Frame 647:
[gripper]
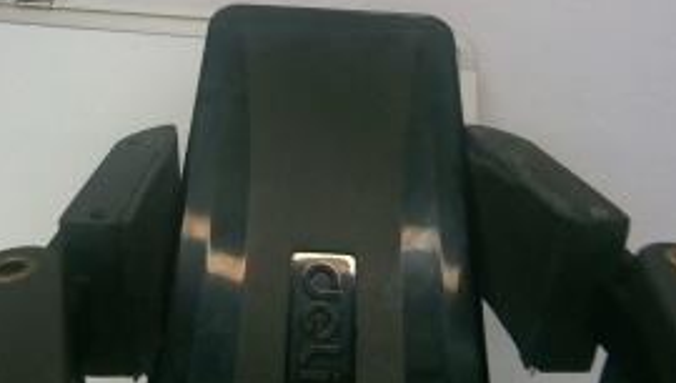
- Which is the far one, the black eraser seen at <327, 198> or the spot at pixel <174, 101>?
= spot at pixel <174, 101>
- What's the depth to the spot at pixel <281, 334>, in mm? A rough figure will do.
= 77
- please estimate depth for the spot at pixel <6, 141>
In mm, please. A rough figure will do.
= 201
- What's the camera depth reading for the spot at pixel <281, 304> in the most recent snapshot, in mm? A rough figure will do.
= 79
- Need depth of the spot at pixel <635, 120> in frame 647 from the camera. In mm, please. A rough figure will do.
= 223
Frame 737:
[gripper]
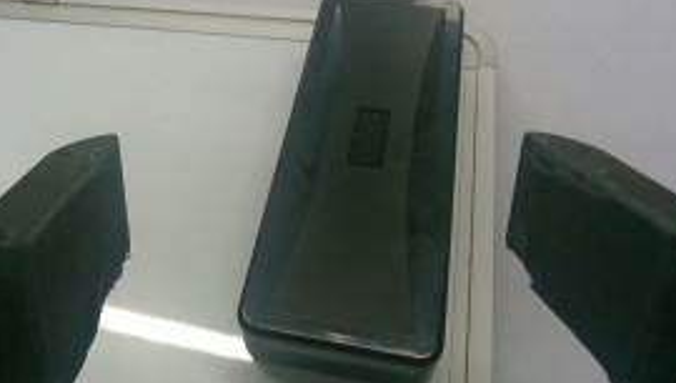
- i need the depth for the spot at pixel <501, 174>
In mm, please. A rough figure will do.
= 197
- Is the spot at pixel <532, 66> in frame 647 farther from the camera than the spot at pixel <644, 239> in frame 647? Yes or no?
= Yes.
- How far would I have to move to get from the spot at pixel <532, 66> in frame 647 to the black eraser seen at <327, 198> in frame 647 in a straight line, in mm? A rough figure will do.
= 180
